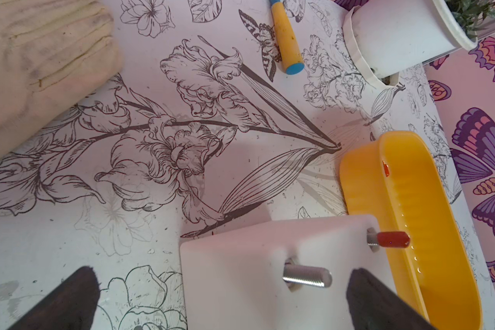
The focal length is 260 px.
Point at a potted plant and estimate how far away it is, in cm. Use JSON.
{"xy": [421, 18], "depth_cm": 39.0}
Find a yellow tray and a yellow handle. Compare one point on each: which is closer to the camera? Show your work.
Yellow tray: at (411, 189), depth ≈ 40.6 cm
Yellow handle: at (284, 32), depth ≈ 35.4 cm
Compare the depths: 35.4 < 40.6
Closer: yellow handle
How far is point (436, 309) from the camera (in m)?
0.36
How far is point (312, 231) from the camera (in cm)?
15.7
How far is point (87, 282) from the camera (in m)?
0.09
